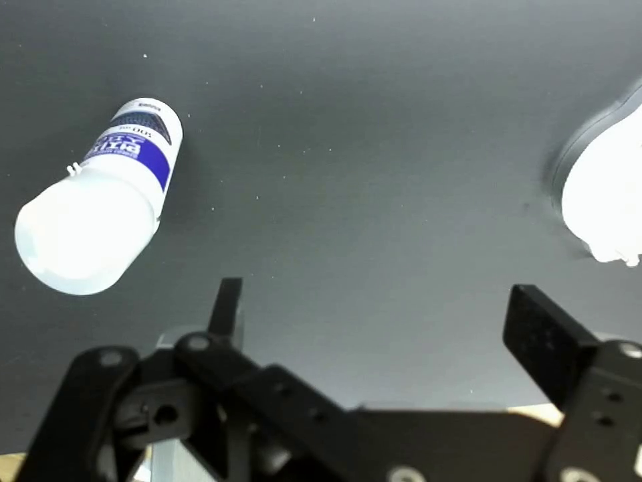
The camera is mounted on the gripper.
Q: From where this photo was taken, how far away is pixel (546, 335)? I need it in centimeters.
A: roughly 14.1 centimeters
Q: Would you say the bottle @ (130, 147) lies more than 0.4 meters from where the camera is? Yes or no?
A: no
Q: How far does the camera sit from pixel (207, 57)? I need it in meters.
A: roughly 0.419 meters
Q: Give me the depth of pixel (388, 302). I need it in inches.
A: roughly 23.2 inches
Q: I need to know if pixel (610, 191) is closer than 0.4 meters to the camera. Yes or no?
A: no
